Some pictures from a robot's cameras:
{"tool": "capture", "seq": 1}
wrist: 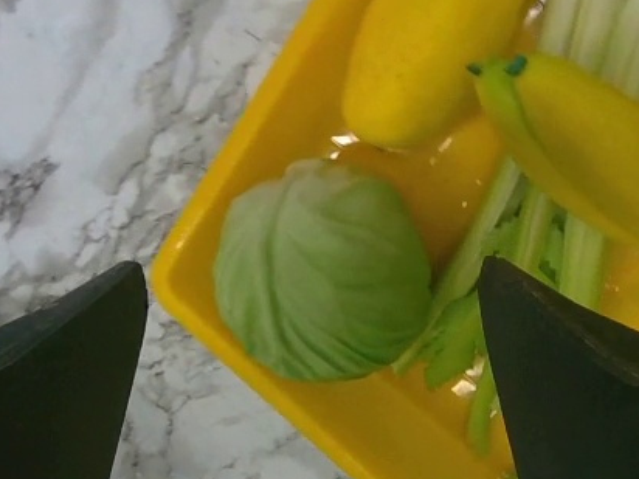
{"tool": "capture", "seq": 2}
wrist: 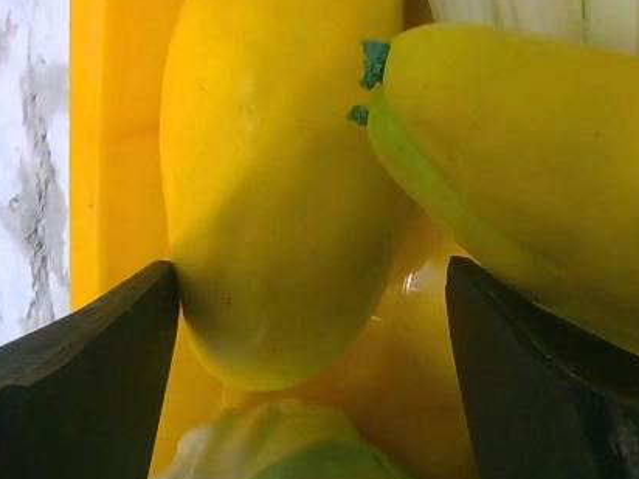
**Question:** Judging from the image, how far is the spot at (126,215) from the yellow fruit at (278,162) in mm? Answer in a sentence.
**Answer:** Measured point to point, the spot at (126,215) and the yellow fruit at (278,162) are 48 millimetres apart.

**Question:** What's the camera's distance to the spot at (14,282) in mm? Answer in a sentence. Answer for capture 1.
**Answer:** The image puts the spot at (14,282) at a depth of 424 millimetres.

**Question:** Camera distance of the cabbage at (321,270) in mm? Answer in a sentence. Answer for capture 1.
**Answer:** The cabbage at (321,270) lies at roughly 241 millimetres from the camera.

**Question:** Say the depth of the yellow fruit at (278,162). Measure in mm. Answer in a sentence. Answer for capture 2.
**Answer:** The camera sees the yellow fruit at (278,162) at a depth of 123 millimetres.

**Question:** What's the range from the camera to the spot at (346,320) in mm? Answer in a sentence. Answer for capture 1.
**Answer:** In camera coordinates, the spot at (346,320) has a depth of 244 millimetres.

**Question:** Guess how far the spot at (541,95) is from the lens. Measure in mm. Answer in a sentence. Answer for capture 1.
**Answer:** The z-distance from the camera to the spot at (541,95) is 188 millimetres.

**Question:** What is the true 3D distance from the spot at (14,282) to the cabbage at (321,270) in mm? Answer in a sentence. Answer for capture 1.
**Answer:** A string stretched from the spot at (14,282) to the cabbage at (321,270) would measure 279 millimetres.

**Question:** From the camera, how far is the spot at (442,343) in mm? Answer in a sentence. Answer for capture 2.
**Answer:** The camera's distance to the spot at (442,343) comes out to 185 millimetres.

